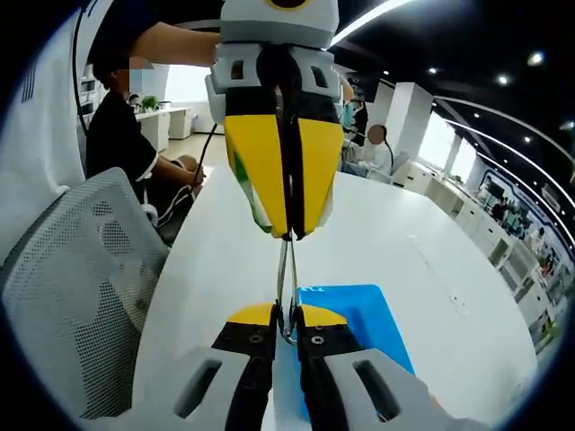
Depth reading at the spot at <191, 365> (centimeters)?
4.3
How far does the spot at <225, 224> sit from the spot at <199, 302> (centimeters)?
17.1
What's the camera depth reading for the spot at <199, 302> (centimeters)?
20.9
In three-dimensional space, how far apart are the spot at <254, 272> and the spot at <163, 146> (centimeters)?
360.5
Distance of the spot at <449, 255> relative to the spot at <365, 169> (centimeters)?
183.3
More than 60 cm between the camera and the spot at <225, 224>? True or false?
false
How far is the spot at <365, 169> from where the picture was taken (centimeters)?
208.7
